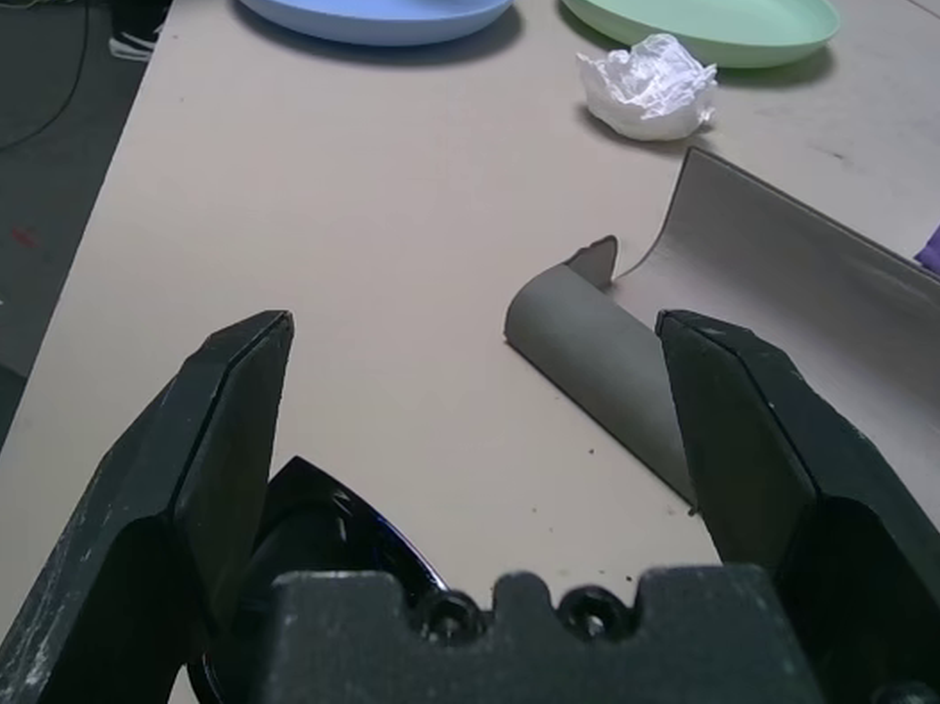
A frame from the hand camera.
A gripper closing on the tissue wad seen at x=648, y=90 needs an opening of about 6.1 cm.
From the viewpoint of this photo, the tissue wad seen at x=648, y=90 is 33.8 cm away.
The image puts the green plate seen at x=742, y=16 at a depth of 50.2 cm.
